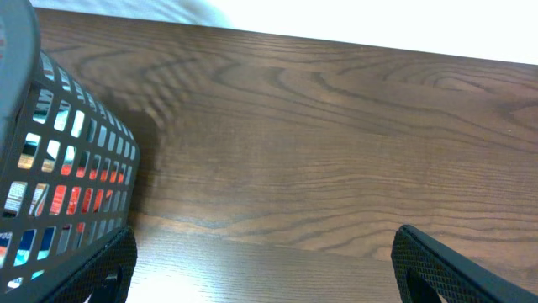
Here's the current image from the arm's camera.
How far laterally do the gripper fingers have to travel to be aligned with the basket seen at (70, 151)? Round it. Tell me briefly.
18 cm left.
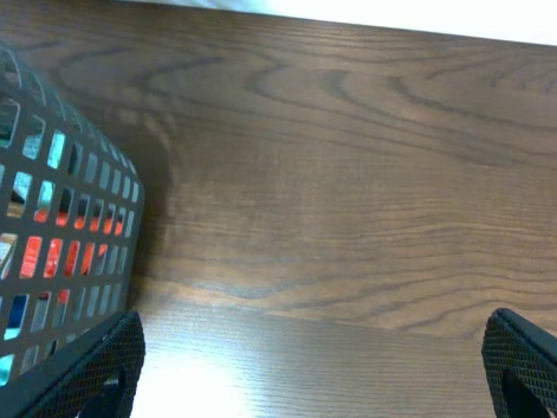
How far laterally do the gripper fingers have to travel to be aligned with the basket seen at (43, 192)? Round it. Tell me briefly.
17 cm left.
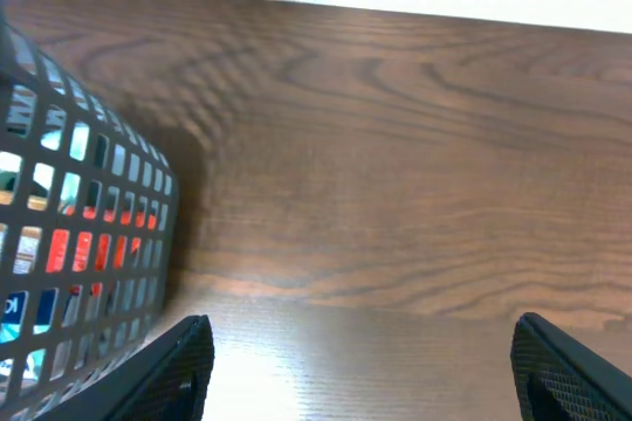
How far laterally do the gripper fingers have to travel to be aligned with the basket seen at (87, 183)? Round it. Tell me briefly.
18 cm left.
